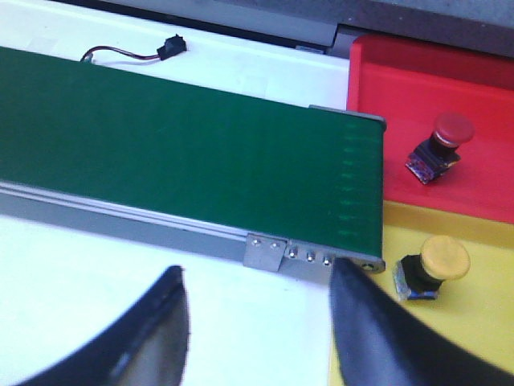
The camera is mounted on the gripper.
Q1. How much distance separates the camera from the yellow tray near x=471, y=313 in mm?
A1. 367mm.

Q2. Give the up/down error between the gripper's forward axis and the yellow tray, measured in the wrist camera view. Measure in mm.
A2. Down: 169mm.

Q3. Horizontally speaking, is the yellow tray right of the tool tip? Reply YES or NO.
A3. YES.

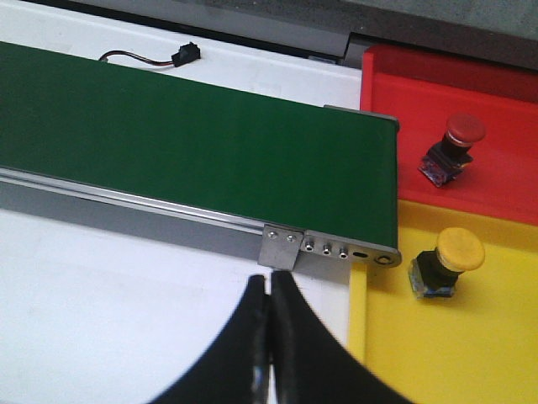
Q4. How much distance separates the camera from the yellow button in mm?
A4. 330mm.

Q5. Give the up/down error between the gripper's forward axis and the yellow tray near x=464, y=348, measured in the wrist camera view. Measure in mm.
A5. Down: 179mm.

Q6. Horizontally speaking, is the yellow button right of the tool tip? Reply YES or NO.
A6. YES.

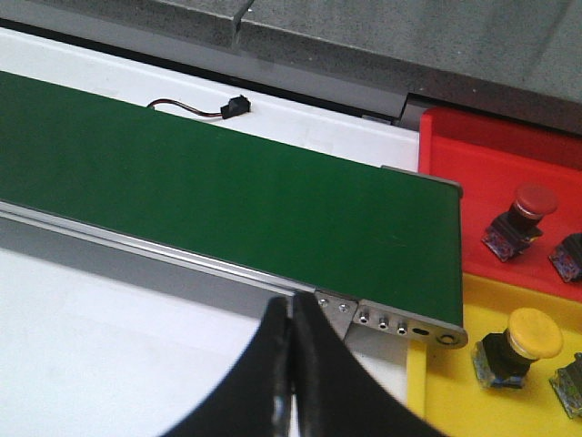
Q7. How much distance separates the camera from the yellow button in mm?
A7. 318mm.

Q8. Give the up/down error between the gripper's forward axis and the yellow button, measured in the wrist camera view. Measure in mm.
A8. Down: 123mm.

Q9. Horizontally speaking, is the yellow button right of the tool tip? Reply YES or NO.
A9. YES.

